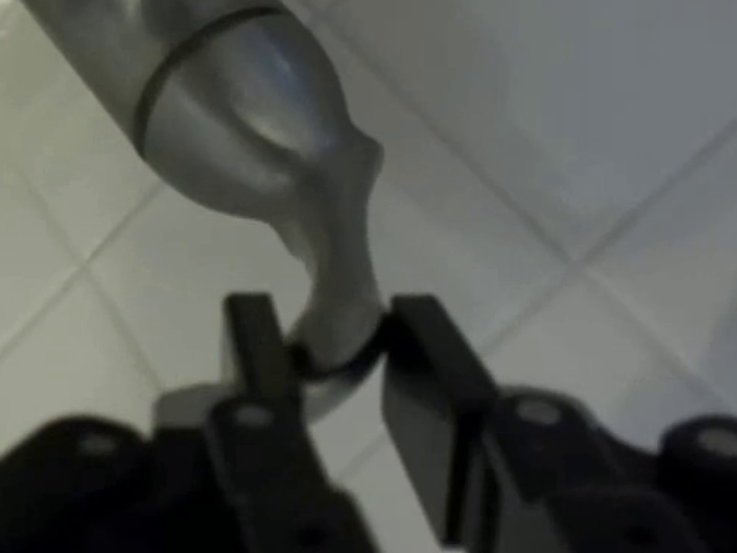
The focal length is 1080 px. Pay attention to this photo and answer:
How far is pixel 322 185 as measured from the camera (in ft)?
0.780

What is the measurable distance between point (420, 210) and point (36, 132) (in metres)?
0.155

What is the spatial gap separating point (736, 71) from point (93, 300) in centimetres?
19.9

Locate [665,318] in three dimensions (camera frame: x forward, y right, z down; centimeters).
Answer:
(27.7, 6.8, 1.0)

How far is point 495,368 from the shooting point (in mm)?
292

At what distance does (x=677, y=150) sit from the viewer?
0.284 metres

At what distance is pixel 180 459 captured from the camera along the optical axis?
125 millimetres

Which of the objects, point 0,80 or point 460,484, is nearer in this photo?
point 460,484

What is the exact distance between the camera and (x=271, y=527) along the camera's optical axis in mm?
99

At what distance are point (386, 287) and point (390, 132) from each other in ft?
0.148

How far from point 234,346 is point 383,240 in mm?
162

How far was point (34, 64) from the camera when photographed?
38.8 centimetres

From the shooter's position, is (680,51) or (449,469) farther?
(680,51)

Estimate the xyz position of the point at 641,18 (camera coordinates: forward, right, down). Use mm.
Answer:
(293, 68, -66)

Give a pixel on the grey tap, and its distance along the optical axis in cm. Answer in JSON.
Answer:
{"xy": [214, 53], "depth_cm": 24.3}

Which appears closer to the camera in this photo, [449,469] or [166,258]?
[449,469]

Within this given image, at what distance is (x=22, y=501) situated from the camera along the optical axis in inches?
4.14

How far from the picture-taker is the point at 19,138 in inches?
15.05
